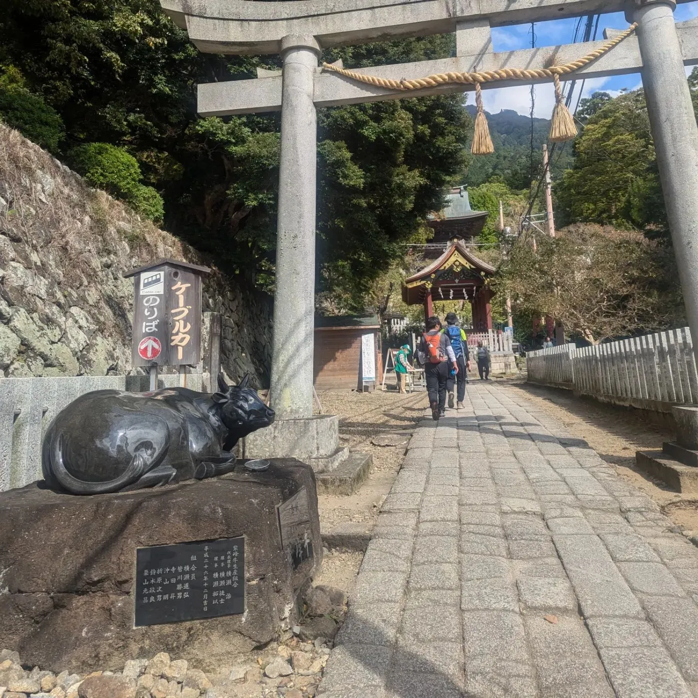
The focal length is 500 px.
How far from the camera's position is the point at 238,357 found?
48.2ft

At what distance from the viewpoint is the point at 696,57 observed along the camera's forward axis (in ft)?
17.4

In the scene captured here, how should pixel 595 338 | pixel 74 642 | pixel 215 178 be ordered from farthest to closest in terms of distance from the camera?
pixel 595 338 → pixel 215 178 → pixel 74 642

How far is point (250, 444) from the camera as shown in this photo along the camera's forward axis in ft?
15.2

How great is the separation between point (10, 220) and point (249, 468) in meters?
6.78

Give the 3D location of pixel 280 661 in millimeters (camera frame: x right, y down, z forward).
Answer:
(-285, 1302, 2076)

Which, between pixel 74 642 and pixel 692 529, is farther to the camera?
pixel 692 529

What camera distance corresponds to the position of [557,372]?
14.2m

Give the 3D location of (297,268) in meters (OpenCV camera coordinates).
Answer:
(-0.52, -0.81, 5.02)

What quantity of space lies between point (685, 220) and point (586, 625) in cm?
422

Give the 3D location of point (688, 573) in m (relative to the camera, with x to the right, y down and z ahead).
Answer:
(1.83, 1.21, 2.70)

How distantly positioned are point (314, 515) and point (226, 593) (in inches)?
33.7

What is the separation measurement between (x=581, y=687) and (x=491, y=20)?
244 inches

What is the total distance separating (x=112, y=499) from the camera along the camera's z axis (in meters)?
2.15

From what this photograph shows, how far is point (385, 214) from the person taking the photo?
13.2m

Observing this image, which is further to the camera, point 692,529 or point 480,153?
point 480,153

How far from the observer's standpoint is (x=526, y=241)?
67.4ft

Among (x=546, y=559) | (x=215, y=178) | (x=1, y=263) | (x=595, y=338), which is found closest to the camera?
(x=546, y=559)

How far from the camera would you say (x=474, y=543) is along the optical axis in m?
3.17

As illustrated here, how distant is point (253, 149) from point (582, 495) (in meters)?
9.33

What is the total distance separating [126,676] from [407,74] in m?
5.96

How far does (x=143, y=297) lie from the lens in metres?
5.08

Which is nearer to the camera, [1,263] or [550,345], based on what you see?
[1,263]
